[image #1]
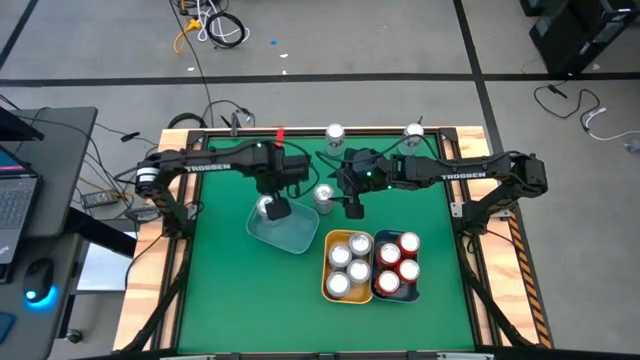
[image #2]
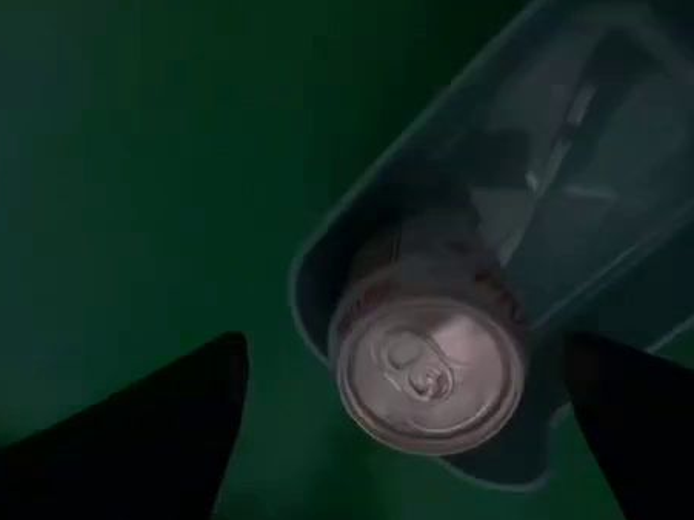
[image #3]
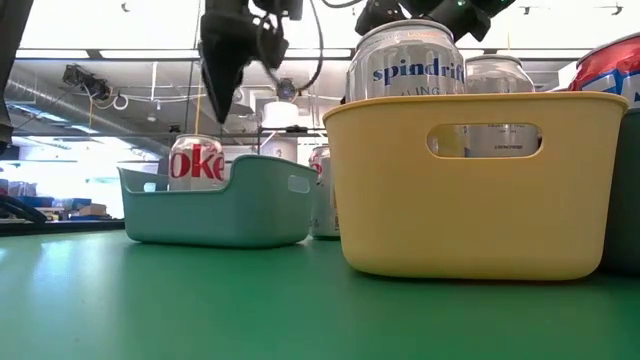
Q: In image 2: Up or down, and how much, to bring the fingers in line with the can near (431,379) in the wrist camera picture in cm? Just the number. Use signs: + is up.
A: -1.6
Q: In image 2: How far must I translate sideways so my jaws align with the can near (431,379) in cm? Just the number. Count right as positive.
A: +0.9
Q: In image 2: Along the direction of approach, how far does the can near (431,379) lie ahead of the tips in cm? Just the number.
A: 1.5
